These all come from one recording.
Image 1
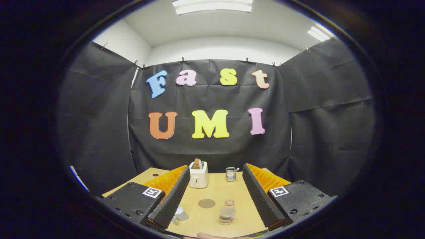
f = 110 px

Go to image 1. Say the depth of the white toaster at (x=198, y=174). 24.3 inches
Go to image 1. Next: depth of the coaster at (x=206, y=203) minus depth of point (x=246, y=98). -24.5 inches
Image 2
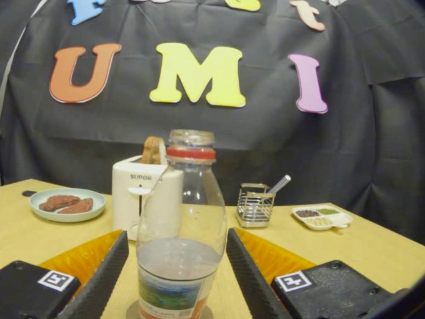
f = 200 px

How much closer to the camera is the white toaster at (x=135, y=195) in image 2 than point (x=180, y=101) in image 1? 28.6 inches
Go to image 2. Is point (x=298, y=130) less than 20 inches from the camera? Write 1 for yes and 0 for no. 0
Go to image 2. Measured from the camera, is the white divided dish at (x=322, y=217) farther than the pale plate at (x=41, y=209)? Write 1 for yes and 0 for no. 1
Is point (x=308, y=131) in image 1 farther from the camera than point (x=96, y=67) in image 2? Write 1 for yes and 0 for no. 1
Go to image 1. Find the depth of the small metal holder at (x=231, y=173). 28.5 inches
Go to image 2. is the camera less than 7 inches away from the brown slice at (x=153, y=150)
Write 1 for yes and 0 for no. 0
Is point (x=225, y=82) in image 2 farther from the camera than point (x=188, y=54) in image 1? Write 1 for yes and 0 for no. 0
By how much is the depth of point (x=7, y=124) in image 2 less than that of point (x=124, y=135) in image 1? 12.6 inches
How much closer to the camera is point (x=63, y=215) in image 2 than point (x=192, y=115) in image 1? 28.3 inches
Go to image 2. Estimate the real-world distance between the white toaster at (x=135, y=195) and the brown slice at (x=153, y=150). 4.5 inches
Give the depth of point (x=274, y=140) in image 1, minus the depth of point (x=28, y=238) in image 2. 31.1 inches
